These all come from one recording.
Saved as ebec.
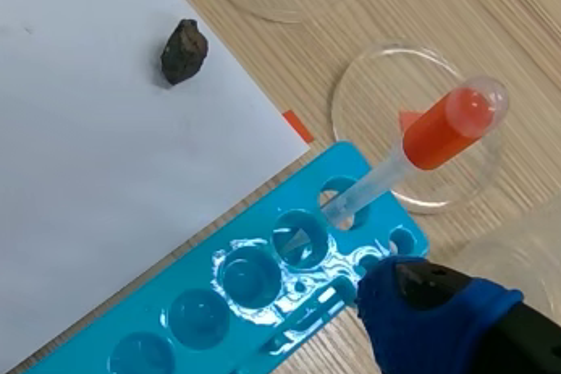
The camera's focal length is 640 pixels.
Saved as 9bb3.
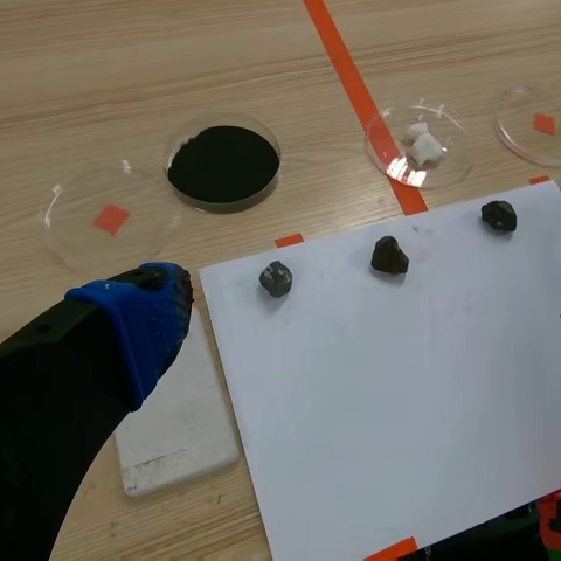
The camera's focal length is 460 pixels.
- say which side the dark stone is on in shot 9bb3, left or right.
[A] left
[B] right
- B
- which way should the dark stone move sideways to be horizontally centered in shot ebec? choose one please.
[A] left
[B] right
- B
